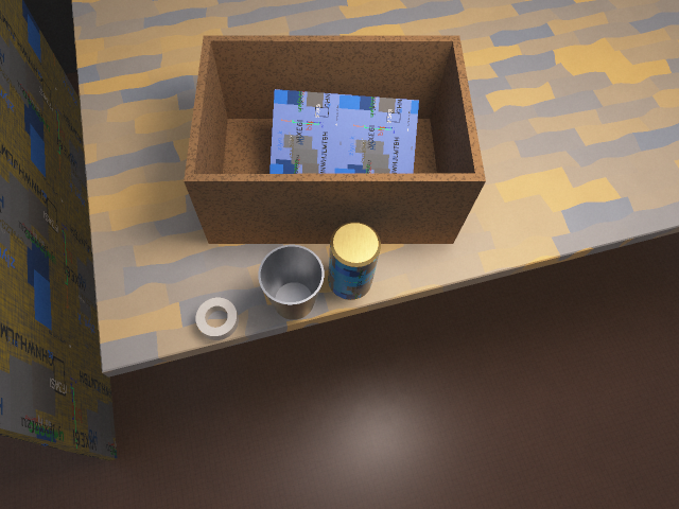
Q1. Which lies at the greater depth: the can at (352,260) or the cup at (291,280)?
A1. The cup

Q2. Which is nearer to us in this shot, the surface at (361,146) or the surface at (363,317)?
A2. The surface at (361,146)

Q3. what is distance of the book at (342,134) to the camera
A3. Roughly 32 in

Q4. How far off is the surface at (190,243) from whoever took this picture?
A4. Roughly 31 in

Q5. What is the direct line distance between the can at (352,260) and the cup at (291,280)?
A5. Roughly 6 in

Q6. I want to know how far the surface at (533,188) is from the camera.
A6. Roughly 34 in

